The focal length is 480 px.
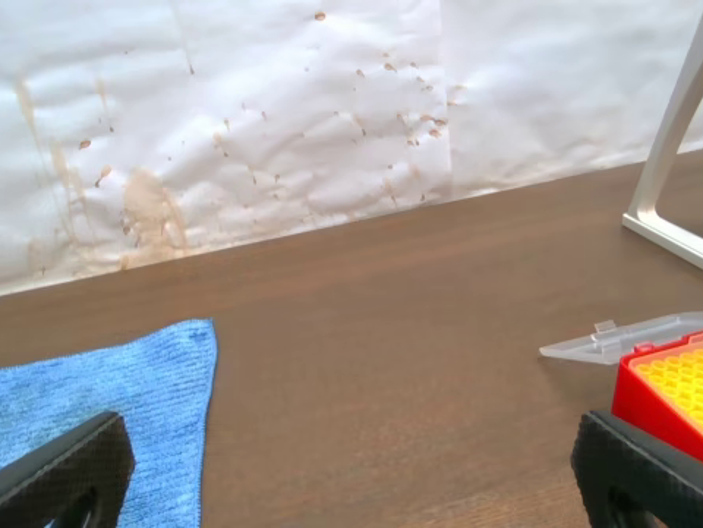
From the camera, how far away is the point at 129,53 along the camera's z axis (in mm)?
504

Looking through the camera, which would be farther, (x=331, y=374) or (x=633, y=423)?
(x=331, y=374)

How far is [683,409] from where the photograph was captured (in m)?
0.235

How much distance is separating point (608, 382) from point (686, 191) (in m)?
0.379

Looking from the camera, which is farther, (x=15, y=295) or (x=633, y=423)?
(x=15, y=295)

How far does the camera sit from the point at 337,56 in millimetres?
552

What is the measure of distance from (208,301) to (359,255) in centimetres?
17.2

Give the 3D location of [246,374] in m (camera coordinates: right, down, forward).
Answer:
(-0.086, 0.090, 0.386)

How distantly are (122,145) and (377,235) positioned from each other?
1.029ft

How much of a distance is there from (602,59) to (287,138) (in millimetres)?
423

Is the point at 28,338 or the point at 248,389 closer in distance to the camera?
the point at 248,389

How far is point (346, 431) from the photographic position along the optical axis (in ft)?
1.051

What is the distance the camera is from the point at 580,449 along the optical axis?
0.297 ft

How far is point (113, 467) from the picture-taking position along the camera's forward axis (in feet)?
0.306

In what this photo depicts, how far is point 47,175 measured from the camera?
53.0cm

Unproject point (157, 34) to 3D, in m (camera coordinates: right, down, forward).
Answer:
(-0.208, -0.246, 0.503)

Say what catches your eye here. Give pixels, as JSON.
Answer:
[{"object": "clear lid", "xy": [614, 341]}]

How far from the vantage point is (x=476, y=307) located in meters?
0.430
